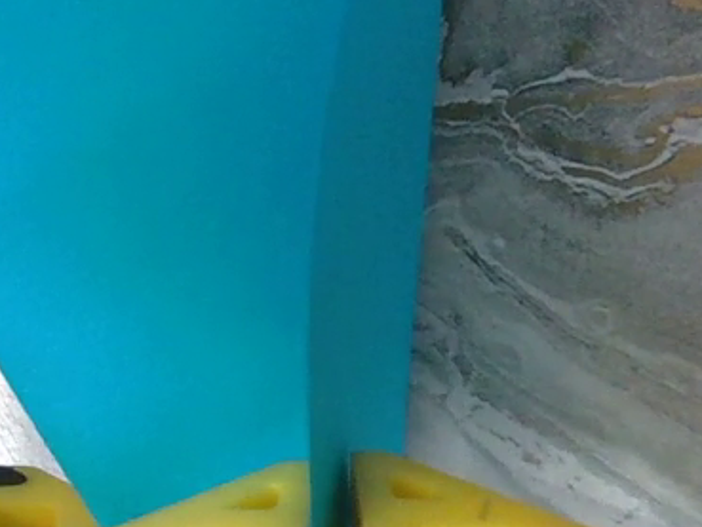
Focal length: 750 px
Query: How much distance separates the camera from the point at (560, 170) (m)? Leave out the unit.
Result: 0.097
Query: In this picture, how far from the camera is the point at (61, 362) (m)? Leave out the unit.
Result: 0.097
Query: So how far away from us is the point at (303, 263) in this picture (m)? Leave out the unit.
Result: 0.098
Query: I want to know how far the point at (600, 172) is from the camera. Give it in m. Leave out the unit.
Result: 0.094
Query: Please tell me the depth of the point at (520, 269) as seen from the camera. Give it in m. Leave out the unit.
Result: 0.105
Query: How far is the point at (417, 293) from me, looking through this camera (m)? Leave out the unit.
Result: 0.119
Query: Find the depth of the point at (278, 409). Give it in m. Leave out the unit.
Result: 0.105
Query: Between the point at (303, 263) and the point at (61, 362), what's the distance (m)? Leave out the unit.
Result: 0.034
